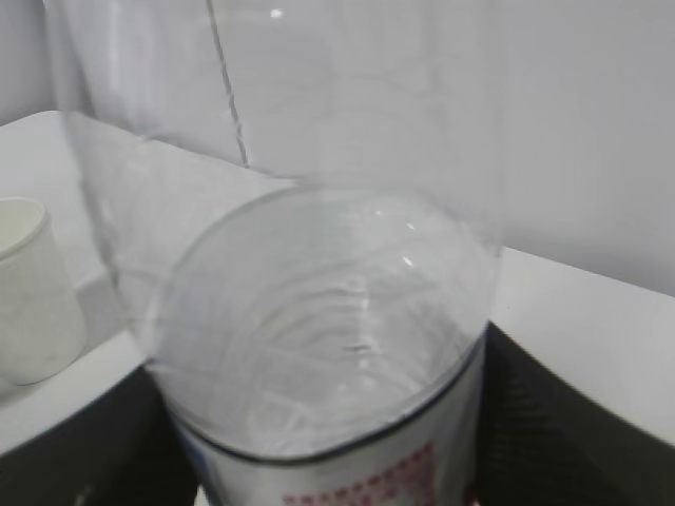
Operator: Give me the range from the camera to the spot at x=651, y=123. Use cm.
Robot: 27.7 cm, roughly.
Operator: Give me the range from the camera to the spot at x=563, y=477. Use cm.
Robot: 6.7 cm, roughly.
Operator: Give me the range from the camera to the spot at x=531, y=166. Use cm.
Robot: 33.2 cm, roughly.
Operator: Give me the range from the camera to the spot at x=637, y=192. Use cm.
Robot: 29.9 cm, roughly.
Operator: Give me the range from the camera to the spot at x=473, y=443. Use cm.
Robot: 10.3 cm, roughly.
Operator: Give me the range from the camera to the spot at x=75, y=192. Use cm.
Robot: 53.5 cm, roughly.
